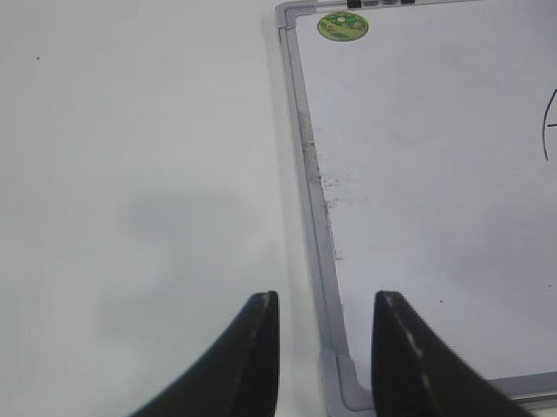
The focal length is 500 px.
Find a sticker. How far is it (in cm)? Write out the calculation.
Location: (340, 25)
Endpoints: (318, 26), (368, 26)
Size in the image = 368 − 318 = 50 px
Real size ≈ 5.4 cm
Depth = focal length × real size ÷ size in the image = 500 × 5.4 ÷ 50 = 54.0 cm
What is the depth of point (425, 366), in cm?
8.4
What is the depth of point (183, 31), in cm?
54.1
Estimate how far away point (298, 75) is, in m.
0.49
